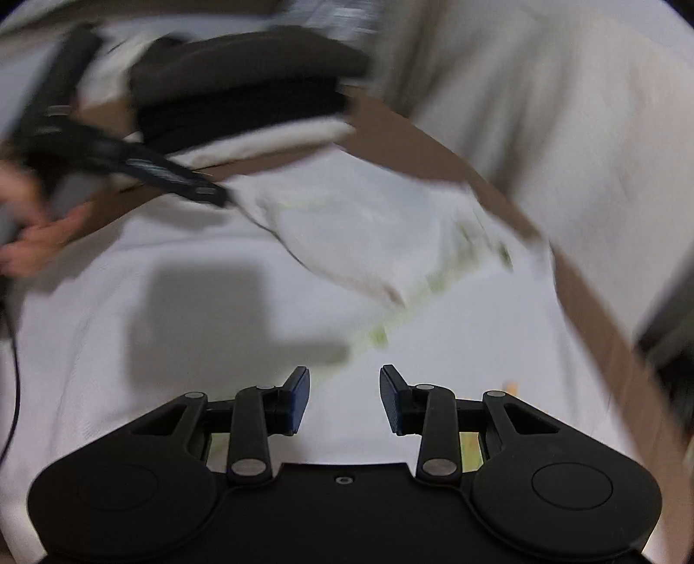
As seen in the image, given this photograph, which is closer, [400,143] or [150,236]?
[150,236]

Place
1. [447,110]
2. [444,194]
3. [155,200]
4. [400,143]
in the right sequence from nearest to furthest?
[155,200] < [444,194] < [400,143] < [447,110]

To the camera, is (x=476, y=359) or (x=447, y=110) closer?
(x=476, y=359)

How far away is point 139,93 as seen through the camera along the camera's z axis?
0.264 meters

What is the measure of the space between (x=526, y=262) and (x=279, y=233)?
0.321 metres

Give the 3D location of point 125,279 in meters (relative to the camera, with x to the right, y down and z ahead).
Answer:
(-0.194, -0.018, 0.246)

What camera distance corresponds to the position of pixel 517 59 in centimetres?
53.4

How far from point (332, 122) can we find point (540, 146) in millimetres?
466

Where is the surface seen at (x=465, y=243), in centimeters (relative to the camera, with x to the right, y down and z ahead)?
(14.6, -6.4, 35.0)

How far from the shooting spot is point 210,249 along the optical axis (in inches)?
11.25

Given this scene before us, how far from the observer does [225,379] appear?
0.726 ft

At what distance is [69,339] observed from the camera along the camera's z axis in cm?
19.8

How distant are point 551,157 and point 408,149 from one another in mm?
338

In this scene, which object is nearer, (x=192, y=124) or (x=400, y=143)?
(x=192, y=124)

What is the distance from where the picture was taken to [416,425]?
96mm

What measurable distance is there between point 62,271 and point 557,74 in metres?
0.922

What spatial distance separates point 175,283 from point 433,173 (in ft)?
1.432

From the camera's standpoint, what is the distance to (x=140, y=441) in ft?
0.190

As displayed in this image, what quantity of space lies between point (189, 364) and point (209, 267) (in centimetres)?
9.5

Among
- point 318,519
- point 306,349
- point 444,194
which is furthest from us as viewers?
point 444,194

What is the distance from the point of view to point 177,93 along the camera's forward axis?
29.2cm

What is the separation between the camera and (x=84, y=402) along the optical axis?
0.583 ft

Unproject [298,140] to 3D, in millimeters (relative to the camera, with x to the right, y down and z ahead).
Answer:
(-66, -255, 474)
